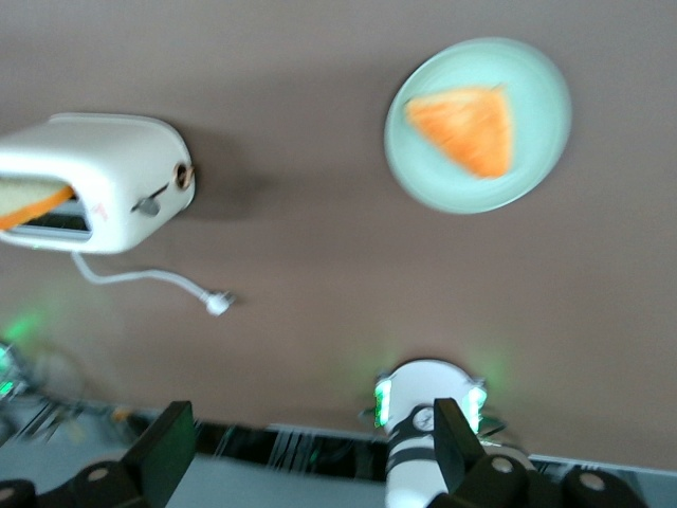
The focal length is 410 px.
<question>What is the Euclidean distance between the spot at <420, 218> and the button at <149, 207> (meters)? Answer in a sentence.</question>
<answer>Taking depth into account, the spot at <420, 218> and the button at <149, 207> are 0.347m apart.</answer>
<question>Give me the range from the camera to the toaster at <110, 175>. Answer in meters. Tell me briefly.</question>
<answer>Measured from the camera, the toaster at <110, 175> is 0.450m away.</answer>
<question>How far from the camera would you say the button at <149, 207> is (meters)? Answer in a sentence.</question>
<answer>By my estimate, the button at <149, 207> is 0.473m from the camera.</answer>
